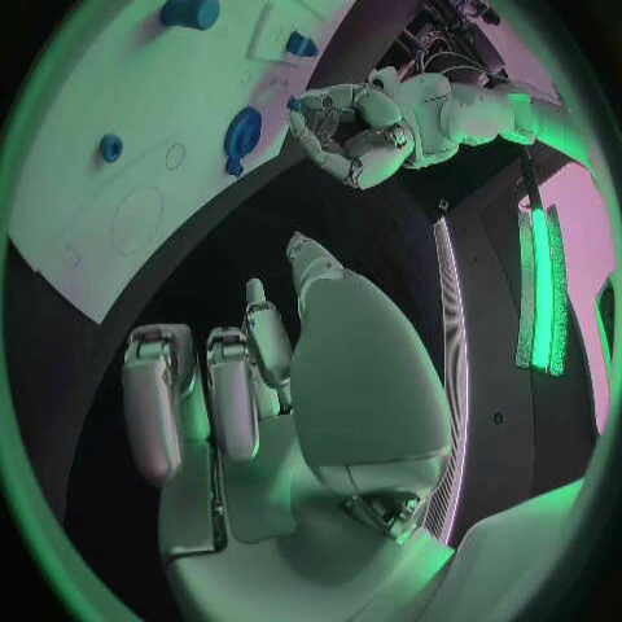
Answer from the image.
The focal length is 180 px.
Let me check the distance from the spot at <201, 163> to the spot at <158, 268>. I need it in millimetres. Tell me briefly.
134 mm or so.
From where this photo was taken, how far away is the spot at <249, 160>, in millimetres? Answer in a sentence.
It's 245 mm away.
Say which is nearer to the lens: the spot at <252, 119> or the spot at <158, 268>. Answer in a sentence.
That would be the spot at <252, 119>.
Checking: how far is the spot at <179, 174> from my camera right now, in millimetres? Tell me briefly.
134 mm, roughly.
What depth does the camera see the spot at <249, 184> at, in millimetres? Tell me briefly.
Looks like 327 mm.
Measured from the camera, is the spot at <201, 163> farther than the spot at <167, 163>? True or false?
true
